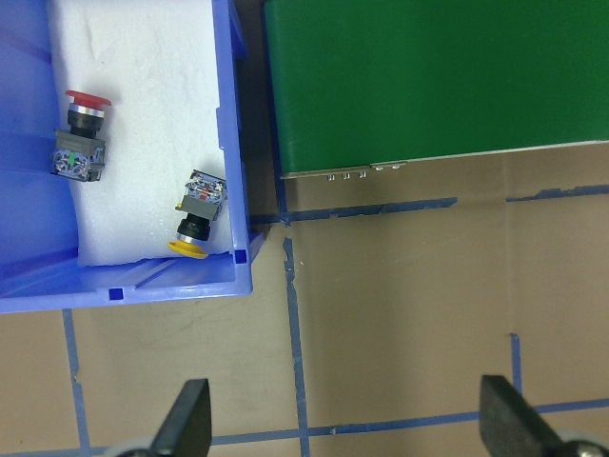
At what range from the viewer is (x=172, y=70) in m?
0.410

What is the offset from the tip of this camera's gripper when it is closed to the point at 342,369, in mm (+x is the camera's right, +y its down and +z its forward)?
(25, 97, 322)

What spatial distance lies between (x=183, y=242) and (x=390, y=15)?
0.906 feet

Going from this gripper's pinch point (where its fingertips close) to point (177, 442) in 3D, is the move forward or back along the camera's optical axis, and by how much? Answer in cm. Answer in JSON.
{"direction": "back", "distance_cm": 4.9}

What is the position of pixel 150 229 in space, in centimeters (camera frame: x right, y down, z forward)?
(-15.1, 0.2, 42.3)

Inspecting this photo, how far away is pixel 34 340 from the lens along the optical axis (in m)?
0.470

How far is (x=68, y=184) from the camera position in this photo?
16.69 inches

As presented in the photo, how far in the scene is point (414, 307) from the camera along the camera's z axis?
47.8 centimetres

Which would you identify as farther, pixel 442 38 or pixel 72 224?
pixel 72 224

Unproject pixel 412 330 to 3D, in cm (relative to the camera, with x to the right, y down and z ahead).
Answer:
(11.3, 11.3, 48.1)

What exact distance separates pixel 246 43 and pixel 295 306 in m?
0.277

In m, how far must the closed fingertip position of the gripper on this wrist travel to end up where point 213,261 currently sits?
0.265

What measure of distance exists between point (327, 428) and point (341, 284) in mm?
163

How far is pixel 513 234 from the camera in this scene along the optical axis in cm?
47.4

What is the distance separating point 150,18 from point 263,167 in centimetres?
17.3

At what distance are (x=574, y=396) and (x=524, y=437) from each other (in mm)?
471

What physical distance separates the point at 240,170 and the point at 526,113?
26.0 centimetres

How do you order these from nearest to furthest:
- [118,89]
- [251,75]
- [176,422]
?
1. [176,422]
2. [118,89]
3. [251,75]

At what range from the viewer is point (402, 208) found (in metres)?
0.468

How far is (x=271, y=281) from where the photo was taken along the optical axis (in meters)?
0.471

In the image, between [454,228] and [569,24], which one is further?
[454,228]

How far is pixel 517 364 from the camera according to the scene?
48.8cm

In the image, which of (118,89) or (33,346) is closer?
(118,89)

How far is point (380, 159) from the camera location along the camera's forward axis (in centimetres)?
39.0

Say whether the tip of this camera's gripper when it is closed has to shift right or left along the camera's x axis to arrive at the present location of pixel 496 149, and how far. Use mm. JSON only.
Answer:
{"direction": "right", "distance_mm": 156}

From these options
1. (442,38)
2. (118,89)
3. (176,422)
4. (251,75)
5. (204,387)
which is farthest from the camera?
(251,75)

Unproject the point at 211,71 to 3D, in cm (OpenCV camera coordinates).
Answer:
(-9.0, -14.5, 41.1)
